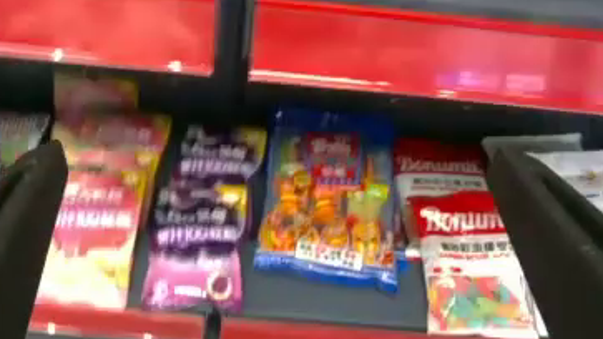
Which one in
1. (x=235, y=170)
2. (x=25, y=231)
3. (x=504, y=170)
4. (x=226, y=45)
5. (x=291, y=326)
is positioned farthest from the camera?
(x=235, y=170)

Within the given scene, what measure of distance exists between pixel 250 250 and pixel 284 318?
3.49 inches

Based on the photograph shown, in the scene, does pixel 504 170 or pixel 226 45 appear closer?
pixel 504 170

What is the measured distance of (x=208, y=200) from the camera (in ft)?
2.140

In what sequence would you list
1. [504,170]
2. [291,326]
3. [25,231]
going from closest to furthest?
1. [25,231]
2. [504,170]
3. [291,326]

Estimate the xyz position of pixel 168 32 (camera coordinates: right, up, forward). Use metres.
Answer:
(-0.065, 0.066, 0.259)

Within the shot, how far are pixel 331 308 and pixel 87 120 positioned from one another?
0.395m

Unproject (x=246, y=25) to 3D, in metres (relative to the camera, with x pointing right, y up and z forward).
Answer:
(-0.027, 0.069, 0.262)

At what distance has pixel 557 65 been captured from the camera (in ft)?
0.907

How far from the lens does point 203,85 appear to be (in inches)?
27.85

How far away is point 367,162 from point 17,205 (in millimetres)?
613

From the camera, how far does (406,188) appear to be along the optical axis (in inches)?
27.55

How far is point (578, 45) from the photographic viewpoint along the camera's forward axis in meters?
0.273

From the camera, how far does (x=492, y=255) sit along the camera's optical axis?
0.642 metres

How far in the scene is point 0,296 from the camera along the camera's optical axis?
0.285 feet

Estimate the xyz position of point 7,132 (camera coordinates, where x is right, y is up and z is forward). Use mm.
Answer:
(-392, 50, 687)

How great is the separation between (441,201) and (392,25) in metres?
0.441

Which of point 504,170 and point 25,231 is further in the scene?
point 504,170

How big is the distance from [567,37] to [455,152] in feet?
1.604

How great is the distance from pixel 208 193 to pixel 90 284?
0.175 m

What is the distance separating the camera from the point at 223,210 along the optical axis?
646mm

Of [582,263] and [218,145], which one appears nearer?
[582,263]

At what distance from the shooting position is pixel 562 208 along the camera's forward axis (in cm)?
11.4
